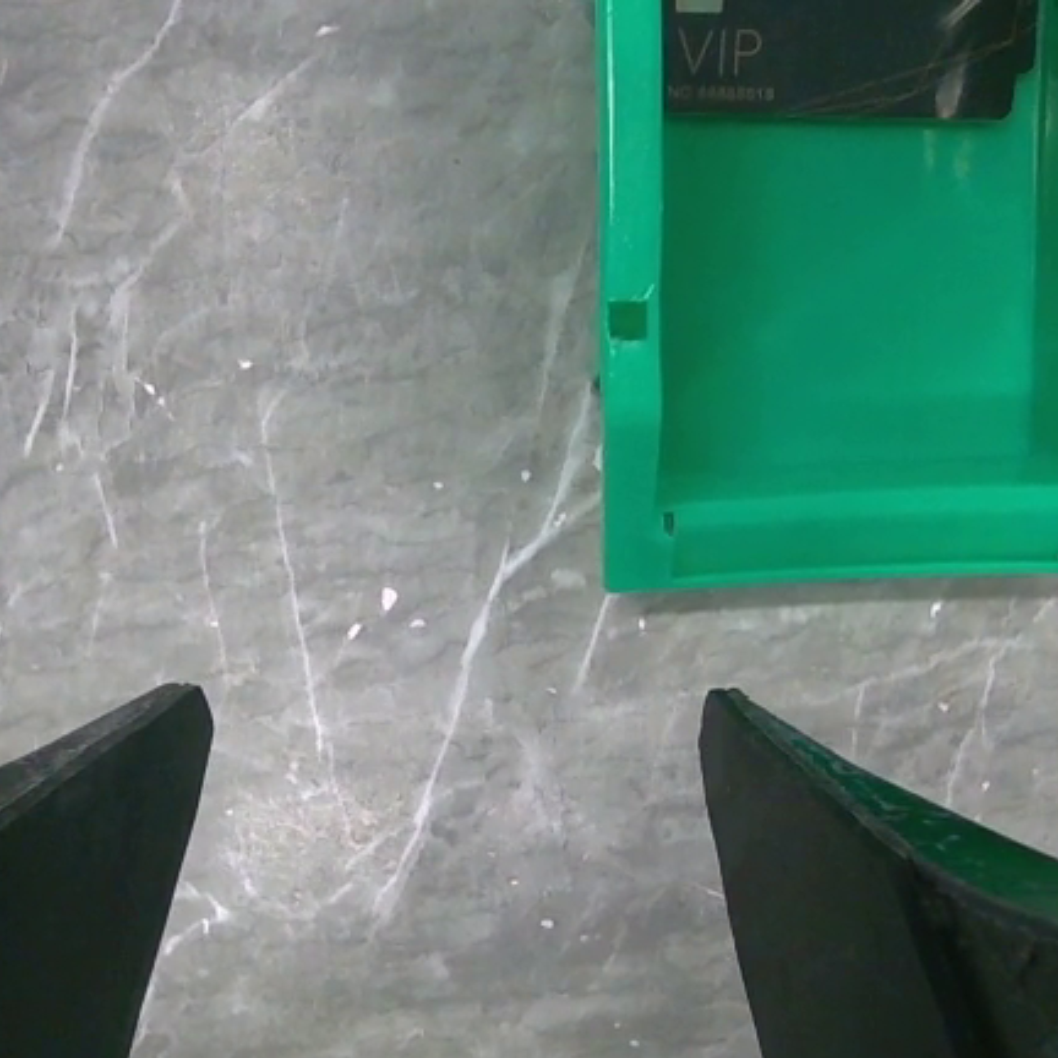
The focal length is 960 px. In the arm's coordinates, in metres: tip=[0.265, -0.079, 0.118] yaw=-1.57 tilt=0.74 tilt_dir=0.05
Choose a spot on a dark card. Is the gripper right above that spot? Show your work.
Dark card: at (848, 62)
Going straight down, the gripper lands at: (519, 611)
Offset right in the picture ~ 0.078 m
Offset up in the picture ~ 0.134 m
Picture right, in the arm's axes = (cos(yaw), sin(yaw)) = (cos(-1.57), sin(-1.57)) = (0.001, -1.000)
Picture up, in the arm's axes = (-sin(yaw), cos(yaw)) = (1.000, 0.001)
Move = offset right * picture right + offset up * picture up = 0.078 * (0.001, -1.000) + 0.134 * (1.000, 0.001) = (0.134, -0.078) m
New position = tip + move = (0.265, -0.079) + (0.134, -0.078) = (0.399, -0.157) m
Distance to move = sqrt(0.134**2 + (-0.078)**2) = 0.155 m
Lined up (within 0.02 m)? 0.155 >= 0.02, so no
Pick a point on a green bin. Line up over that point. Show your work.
Green bin: at (860, 319)
Going straight down, the gripper lands at: (519, 611)
Offset right in the picture ~ 0.085 m
Offset up in the picture ~ 0.075 m
Picture right, in the arm's axes = (cos(yaw), sin(yaw)) = (cos(-1.57), sin(-1.57)) = (0.001, -1.000)
Picture up, in the arm's axes = (-sin(yaw), cos(yaw)) = (1.000, 0.001)
Move = offset right * picture right + offset up * picture up = 0.085 * (0.001, -1.000) + 0.075 * (1.000, 0.001) = (0.075, -0.085) m
New position = tip + move = (0.265, -0.079) + (0.075, -0.085) = (0.340, -0.164) m
Distance to move = sqrt(0.075**2 + (-0.085)**2) = 0.113 m
Lined up to begin with (within 0.02 m)? 0.113 >= 0.02, so no
